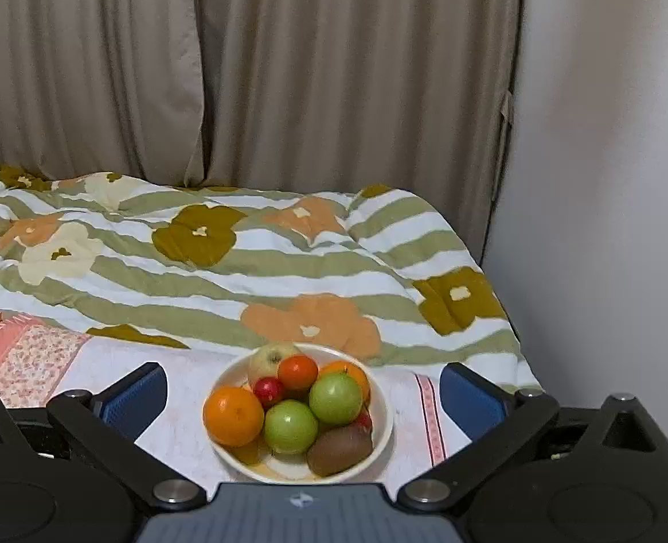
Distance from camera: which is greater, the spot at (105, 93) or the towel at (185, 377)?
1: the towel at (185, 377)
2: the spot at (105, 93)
2: the spot at (105, 93)
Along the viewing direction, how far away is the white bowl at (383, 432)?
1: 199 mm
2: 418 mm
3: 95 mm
2: 418 mm
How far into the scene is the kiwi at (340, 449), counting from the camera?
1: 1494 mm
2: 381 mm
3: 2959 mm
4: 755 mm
2: 381 mm
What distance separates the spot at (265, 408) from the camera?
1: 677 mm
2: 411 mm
2: 411 mm
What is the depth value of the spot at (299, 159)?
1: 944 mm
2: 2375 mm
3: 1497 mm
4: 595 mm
3: 1497 mm
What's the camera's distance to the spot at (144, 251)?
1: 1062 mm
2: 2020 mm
1: 1062 mm
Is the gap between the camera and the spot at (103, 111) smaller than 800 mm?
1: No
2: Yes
1: No
